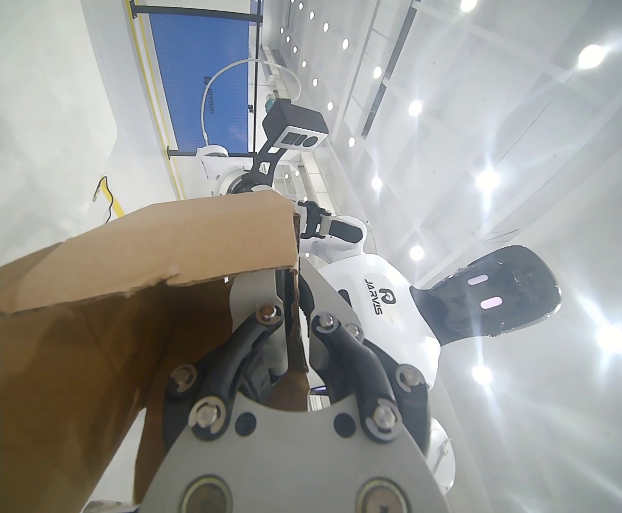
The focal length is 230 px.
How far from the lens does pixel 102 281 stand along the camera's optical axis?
8.2 centimetres

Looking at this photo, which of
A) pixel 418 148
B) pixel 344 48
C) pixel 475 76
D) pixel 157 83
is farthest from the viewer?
pixel 344 48

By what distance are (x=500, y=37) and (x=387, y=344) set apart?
5.23 meters

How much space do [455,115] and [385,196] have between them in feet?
6.32

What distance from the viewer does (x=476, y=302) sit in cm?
45.2

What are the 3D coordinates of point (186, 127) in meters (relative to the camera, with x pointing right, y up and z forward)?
(-1.359, 1.643, 2.787)

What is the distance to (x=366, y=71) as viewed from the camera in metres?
5.15

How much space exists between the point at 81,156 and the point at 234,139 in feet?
9.94

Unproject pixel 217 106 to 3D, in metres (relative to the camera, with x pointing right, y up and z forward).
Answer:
(-0.932, 1.809, 2.644)

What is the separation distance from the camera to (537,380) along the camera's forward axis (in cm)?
270.4

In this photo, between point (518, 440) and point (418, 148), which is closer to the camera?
point (518, 440)

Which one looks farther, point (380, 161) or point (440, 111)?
point (380, 161)

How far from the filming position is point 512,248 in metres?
0.44

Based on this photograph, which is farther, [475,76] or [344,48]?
[344,48]

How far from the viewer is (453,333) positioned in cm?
49.0

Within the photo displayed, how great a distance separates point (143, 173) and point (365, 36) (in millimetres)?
5702

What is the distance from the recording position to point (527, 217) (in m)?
3.22

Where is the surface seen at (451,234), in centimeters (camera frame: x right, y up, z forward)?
(279.4, 48.2, 412.1)

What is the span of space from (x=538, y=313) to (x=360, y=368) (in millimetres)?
527

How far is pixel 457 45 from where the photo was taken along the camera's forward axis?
140.81 inches

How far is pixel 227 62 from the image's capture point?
2.31 metres

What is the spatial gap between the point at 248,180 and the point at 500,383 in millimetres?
4479

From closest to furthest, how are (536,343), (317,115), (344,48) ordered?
1. (317,115)
2. (536,343)
3. (344,48)
